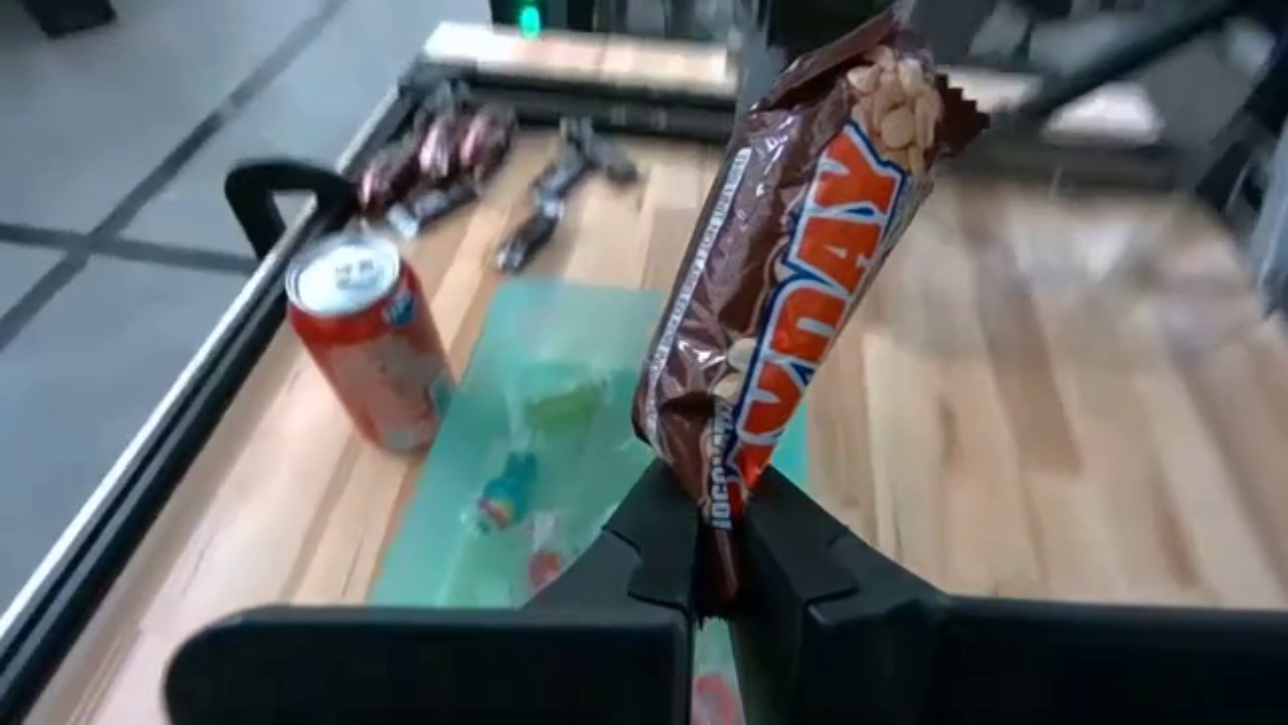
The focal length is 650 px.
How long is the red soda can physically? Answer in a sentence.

The object referred to as the red soda can is roughly 0.122 m long.

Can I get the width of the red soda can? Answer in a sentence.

Side to side, the width of the red soda can is about 0.063 m.

